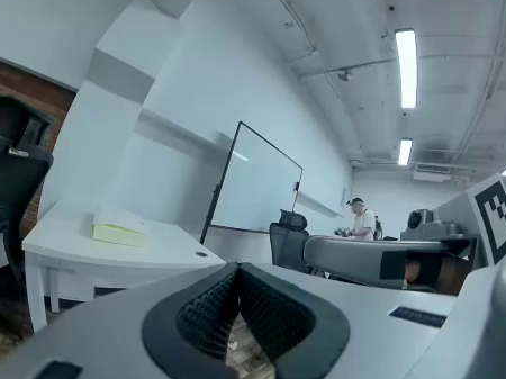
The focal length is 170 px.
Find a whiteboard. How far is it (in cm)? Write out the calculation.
Pixel: (256, 182)
Edge pixels: (246, 230), (271, 145)
Apparent size = √((271 − 246)² + (230 − 145)²) = 89 px
Actual size ≈ 84.0 cm
Depth = focal length × actual size ÷ apparent size = 170 × 84.0 ÷ 89 = 160.4 cm
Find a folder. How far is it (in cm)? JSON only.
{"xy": [123, 229], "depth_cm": 57.8}
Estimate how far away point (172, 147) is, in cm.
130.3
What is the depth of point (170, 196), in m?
1.332
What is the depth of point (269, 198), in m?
1.680
